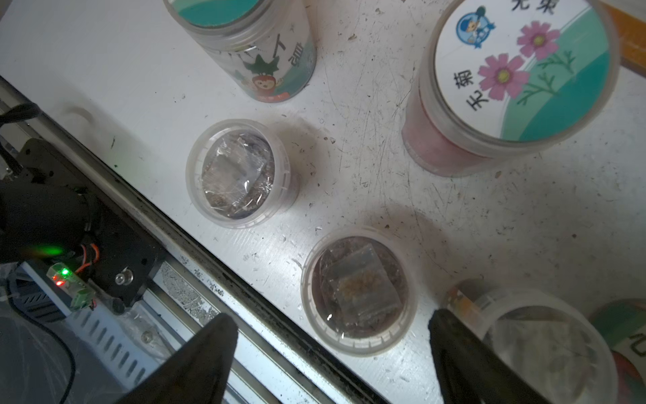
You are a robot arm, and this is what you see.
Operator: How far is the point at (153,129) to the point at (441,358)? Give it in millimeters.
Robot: Approx. 299 millimeters.
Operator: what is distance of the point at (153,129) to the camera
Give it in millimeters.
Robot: Approx. 236 millimeters.
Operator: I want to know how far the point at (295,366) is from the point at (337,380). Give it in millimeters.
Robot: Approx. 38 millimeters.
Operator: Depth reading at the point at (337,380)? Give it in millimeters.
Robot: Approx. 193 millimeters.
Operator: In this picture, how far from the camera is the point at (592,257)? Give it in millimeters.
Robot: Approx. 173 millimeters.
